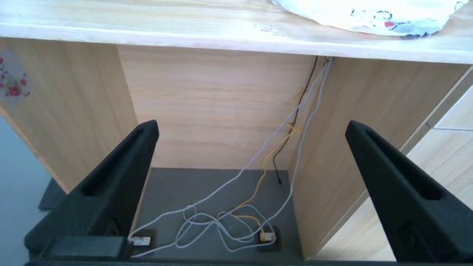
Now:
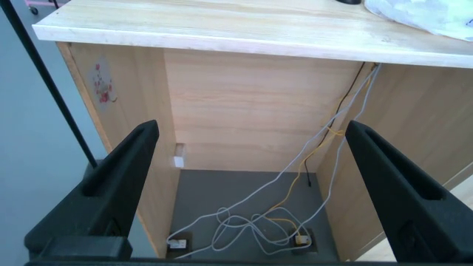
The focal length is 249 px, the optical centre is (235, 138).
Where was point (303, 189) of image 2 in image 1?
[272, 187]
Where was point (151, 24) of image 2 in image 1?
[24, 15]
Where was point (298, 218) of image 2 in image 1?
[264, 215]
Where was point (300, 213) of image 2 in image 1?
[266, 210]
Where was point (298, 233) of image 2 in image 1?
[261, 230]
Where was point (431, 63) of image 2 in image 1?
[303, 51]
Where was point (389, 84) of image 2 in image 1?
[338, 79]
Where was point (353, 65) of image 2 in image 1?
[307, 60]
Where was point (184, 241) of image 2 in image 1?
[148, 238]
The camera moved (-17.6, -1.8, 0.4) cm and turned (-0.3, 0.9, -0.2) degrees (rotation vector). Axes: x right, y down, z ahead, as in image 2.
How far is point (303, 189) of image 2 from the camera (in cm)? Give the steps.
Match in image 1: (272, 187)
Lens distortion: small
Corrected for the turn = (272, 187) rotated by (0.3, -0.9, 0.2) degrees = (268, 186)
Parallax in x = 268 - 303 = -35 px
Pixels from centre = 268 - 235 = 33 px
Depth = (focal length × move right - pixels from centre × move ahead) / parallax = (249 × (-17.6) - 33 × 0.4) / (-35) = (-4382.4 - 13.2) / (-35) = -4395.6 / (-35) = 125.6 cm
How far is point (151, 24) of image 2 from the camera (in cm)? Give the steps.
Match in image 1: (24, 15)
Lens distortion: small
Corrected for the turn = (24, 15) rotated by (0.3, -0.9, 0.2) degrees = (17, 11)
Parallax in x = 17 - 151 = -134 px
Pixels from centre = 17 - 235 = -218 px
Depth = (focal length × move right - pixels from centre × move ahead) / parallax = (249 × (-17.6) - (-218) × 0.4) / (-134) = (-4382.4 - (-87.2)) / (-134) = -4295.2 / (-134) = 32.1 cm
